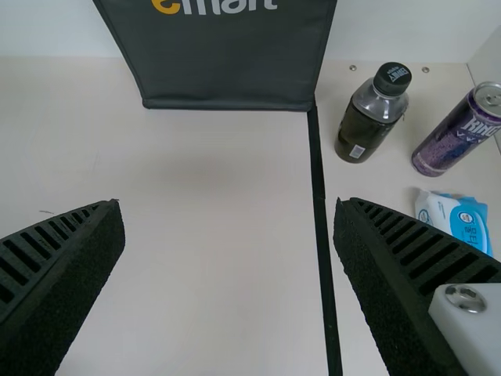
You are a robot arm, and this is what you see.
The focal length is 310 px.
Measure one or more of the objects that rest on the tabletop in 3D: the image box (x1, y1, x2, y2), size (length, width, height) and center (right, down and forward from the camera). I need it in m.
1. dark plastic bottle: [335, 63, 412, 163]; [0.063, 0.053, 0.169]; [0.168, -0.092, 0.439] m

